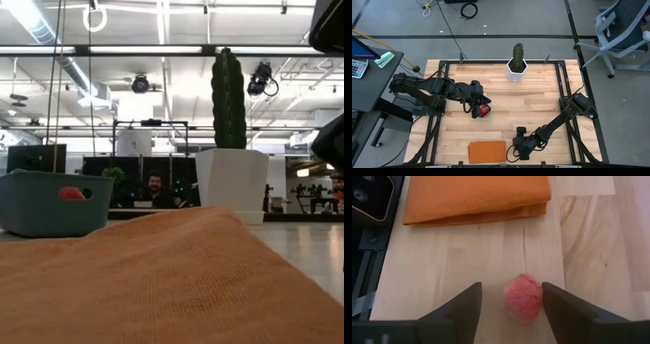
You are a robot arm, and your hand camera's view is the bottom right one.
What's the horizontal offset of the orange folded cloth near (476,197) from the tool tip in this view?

Left: 2.7 cm.

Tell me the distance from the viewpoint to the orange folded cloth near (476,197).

10.5 cm.

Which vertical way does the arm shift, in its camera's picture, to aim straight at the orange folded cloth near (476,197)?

Up.

